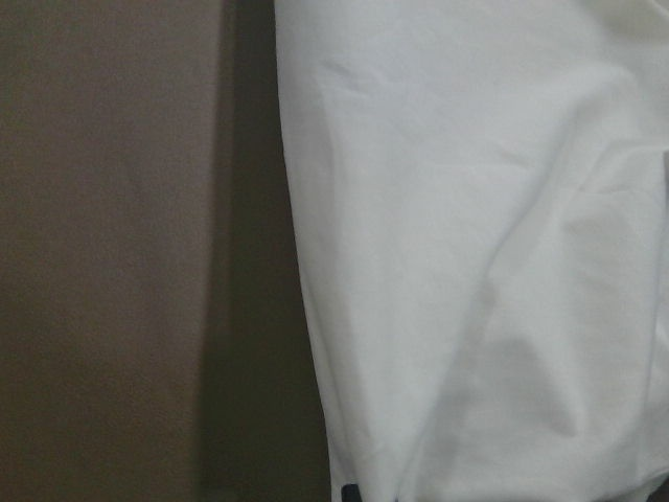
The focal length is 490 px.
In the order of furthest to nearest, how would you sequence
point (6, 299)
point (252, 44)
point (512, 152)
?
point (512, 152) > point (252, 44) > point (6, 299)

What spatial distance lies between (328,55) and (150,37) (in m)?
0.065

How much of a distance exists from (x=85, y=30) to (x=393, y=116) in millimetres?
115

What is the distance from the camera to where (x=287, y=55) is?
183 millimetres

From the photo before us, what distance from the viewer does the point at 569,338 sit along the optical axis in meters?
0.228

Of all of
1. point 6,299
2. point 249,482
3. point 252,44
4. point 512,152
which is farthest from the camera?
point 512,152

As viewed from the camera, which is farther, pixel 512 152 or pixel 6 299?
pixel 512 152

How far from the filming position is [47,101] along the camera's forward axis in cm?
15.7

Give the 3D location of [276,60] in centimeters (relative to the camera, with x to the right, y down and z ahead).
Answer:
(-2.3, -7.8, 19.5)

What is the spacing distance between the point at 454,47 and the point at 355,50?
0.058 meters

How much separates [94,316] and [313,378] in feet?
0.257

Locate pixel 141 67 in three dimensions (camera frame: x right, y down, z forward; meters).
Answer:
(-0.068, -0.066, 0.172)

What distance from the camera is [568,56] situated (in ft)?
0.850

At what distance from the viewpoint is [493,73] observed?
23.2 centimetres

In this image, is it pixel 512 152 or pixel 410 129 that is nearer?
pixel 410 129

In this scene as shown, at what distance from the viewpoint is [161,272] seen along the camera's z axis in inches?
6.49

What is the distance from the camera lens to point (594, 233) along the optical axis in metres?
0.245

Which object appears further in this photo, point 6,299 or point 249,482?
point 249,482

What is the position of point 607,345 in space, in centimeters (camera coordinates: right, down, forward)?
(13.2, 4.5, 23.5)

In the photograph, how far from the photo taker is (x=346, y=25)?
19.0cm

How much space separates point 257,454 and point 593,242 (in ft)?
0.621

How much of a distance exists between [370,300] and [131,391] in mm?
83

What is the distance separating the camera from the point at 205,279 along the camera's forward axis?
6.72 inches
